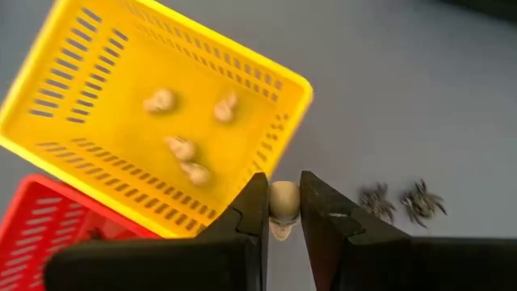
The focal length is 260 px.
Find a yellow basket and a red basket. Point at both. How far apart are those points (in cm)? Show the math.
Yellow basket: pixel (117, 48), depth ≈ 19.3 cm
Red basket: pixel (54, 217), depth ≈ 17.7 cm
Gap in the image plane ≈ 12.5 cm
Depth gap = 19.3 - 17.7 = 1.6 cm
Total distance = sqrt(gap in the image plane^2 + depth gap^2) = sqrt(12.5^2 + 1.6^2) = 12.6 cm
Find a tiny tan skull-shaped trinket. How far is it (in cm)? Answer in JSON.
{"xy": [284, 189], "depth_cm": 10.0}
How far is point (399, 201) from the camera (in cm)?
19.7
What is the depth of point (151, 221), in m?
0.15
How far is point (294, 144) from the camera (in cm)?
20.1
